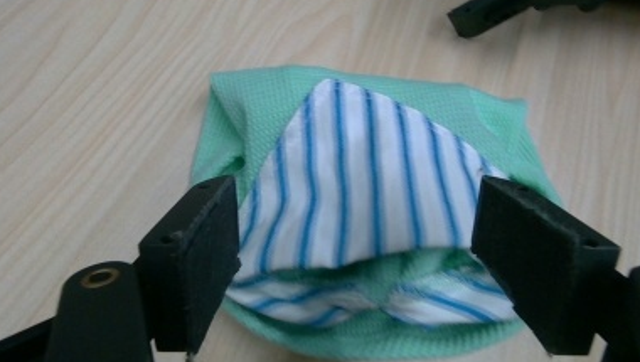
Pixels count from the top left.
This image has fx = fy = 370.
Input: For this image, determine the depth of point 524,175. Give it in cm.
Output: 18.9 centimetres
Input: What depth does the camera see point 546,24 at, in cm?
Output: 24.2 centimetres
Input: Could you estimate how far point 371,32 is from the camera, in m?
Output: 0.223 metres
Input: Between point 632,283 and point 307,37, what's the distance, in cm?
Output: 19.6 centimetres
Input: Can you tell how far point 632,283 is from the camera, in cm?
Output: 6.2 centimetres
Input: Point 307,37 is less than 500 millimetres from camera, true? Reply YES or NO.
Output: YES
